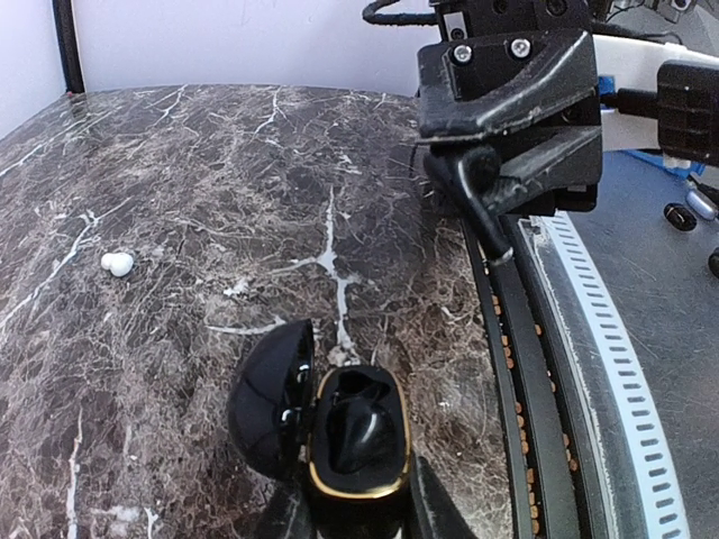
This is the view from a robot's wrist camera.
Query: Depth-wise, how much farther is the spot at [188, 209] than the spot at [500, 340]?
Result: ~75 millimeters
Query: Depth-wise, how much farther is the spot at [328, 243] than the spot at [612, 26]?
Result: ~187 millimeters
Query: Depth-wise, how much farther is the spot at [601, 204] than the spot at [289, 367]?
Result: ~310 millimeters
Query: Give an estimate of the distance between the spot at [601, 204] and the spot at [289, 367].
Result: ~450 millimeters
